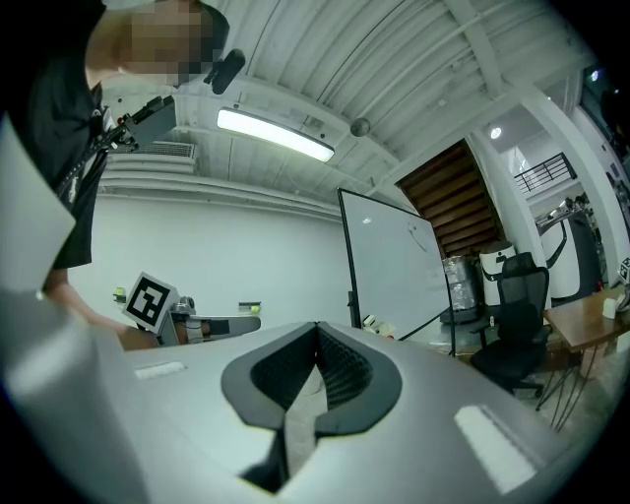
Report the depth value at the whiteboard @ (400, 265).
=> 0.85 metres
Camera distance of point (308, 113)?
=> 1.10 metres
